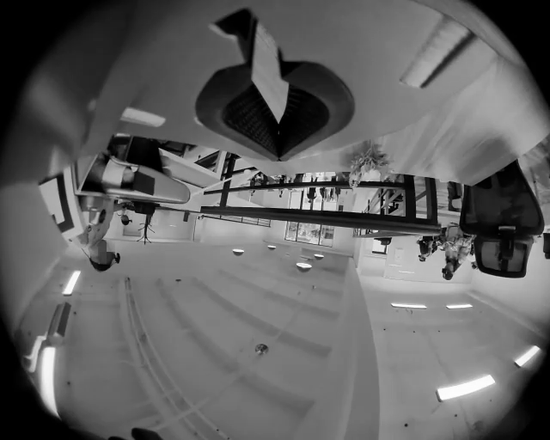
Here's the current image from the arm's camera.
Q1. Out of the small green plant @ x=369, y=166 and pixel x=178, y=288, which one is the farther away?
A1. It's pixel x=178, y=288.

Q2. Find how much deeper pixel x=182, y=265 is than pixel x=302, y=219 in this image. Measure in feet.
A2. by 14 feet

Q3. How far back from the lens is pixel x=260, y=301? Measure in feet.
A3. 14 feet, roughly.

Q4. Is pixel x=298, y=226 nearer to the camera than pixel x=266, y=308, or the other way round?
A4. Pixel x=266, y=308 is closer.

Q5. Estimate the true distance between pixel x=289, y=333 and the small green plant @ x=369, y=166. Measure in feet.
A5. ~13 feet

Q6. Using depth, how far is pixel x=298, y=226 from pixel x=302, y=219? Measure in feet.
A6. Somewhere around 21 feet.

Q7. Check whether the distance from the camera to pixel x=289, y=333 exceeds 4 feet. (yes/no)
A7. Yes.

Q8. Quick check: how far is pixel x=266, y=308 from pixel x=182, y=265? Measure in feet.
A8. Just about 14 feet.

